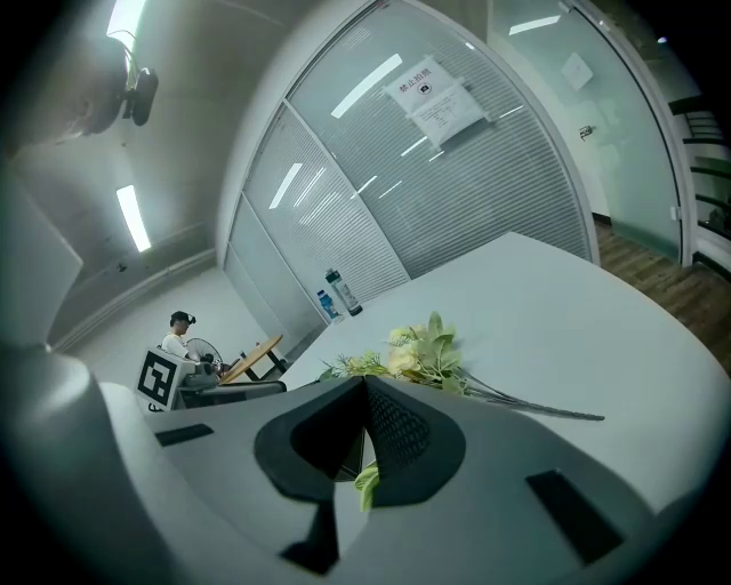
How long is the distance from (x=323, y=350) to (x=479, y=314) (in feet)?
1.872

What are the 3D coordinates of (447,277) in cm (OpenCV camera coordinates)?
(29.8, -5.5, 59.3)

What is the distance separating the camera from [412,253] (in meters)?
1.063

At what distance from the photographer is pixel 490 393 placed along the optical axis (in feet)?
0.546

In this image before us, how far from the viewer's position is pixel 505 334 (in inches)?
9.26

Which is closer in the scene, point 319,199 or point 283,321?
point 319,199

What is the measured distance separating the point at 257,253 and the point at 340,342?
200.7 cm

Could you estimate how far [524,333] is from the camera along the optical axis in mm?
209

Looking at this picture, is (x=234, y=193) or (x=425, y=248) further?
(x=234, y=193)

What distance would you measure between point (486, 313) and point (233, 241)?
312.8cm

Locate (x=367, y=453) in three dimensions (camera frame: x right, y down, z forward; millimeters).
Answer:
(3, 230, 194)

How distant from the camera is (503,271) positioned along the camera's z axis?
1.274 feet

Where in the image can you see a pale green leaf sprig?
(363, 488)

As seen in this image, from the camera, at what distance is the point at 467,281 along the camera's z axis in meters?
0.468

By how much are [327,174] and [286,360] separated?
3.642 meters

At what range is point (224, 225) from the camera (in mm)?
2177

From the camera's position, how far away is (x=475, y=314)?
326mm

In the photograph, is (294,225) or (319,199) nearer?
(319,199)
